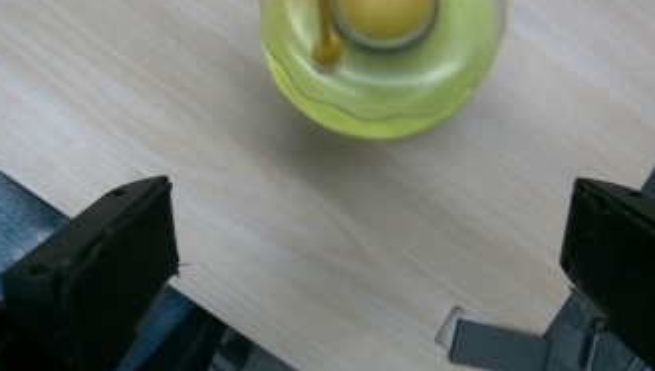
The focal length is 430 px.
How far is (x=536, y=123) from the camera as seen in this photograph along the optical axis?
200mm

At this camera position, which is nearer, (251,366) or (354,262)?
(354,262)

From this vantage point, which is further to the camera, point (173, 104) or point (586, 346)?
point (586, 346)

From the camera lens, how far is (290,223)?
0.661 feet

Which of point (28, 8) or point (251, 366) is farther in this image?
point (251, 366)

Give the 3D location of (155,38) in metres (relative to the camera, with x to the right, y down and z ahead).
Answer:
(-0.079, -0.068, 0.196)

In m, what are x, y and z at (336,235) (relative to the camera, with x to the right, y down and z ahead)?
(0.004, 0.023, 0.202)

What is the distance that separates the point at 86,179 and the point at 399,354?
0.550 feet

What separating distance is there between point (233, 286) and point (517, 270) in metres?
0.133

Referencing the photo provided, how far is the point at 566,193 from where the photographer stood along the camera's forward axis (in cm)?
20.1

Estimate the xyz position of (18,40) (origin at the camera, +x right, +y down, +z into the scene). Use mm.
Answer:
(-143, -67, 196)

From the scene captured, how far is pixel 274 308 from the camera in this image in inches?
8.01

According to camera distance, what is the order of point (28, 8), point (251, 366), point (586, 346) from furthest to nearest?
point (251, 366)
point (586, 346)
point (28, 8)

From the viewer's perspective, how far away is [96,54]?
0.196 metres

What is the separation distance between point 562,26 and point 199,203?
7.45 inches

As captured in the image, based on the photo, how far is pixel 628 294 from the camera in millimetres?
76

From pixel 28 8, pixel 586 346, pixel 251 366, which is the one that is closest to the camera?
pixel 28 8

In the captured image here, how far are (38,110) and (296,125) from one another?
120 millimetres

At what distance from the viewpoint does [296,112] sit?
0.199 meters

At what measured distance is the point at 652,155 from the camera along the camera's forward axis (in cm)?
20.1

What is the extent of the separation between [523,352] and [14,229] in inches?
9.72

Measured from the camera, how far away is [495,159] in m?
0.200

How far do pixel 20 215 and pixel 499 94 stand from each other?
0.771ft
